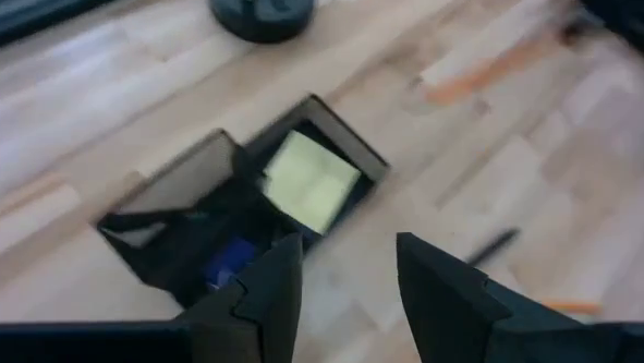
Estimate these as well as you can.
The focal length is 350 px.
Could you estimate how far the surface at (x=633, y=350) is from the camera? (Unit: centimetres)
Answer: Around 3.5 cm
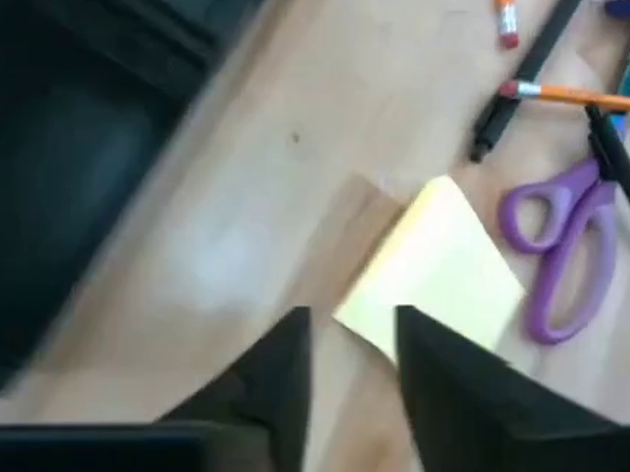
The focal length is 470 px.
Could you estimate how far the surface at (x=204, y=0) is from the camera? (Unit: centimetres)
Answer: Around 17.5 cm
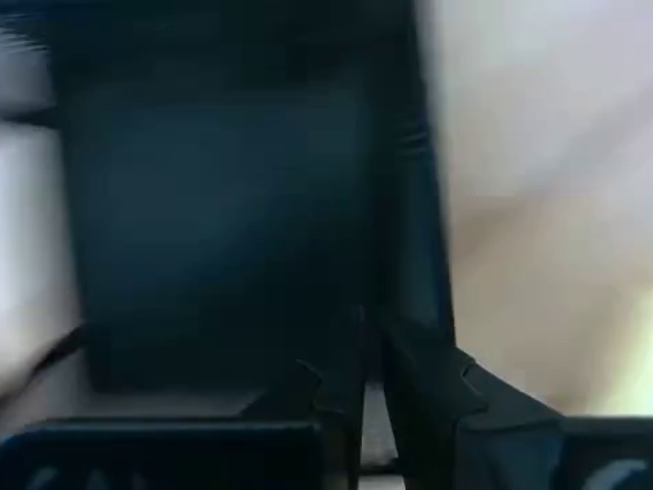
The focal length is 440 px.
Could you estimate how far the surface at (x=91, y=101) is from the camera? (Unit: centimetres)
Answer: Around 15.2 cm
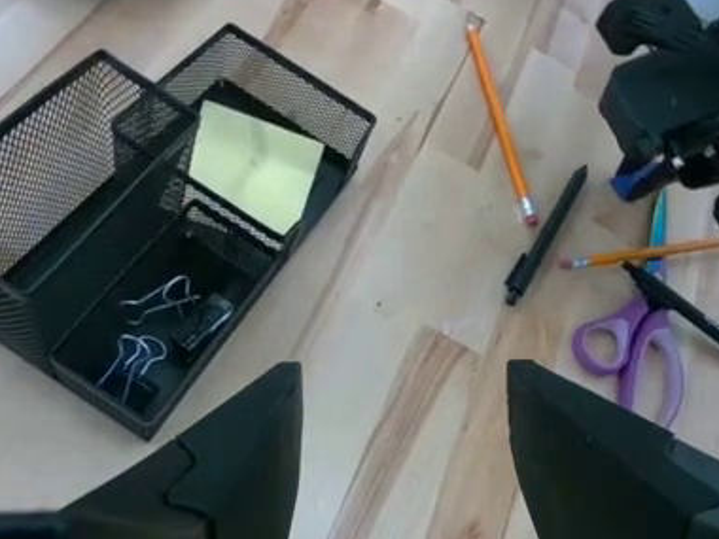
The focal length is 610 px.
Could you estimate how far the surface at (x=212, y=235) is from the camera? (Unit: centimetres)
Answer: Around 31.4 cm
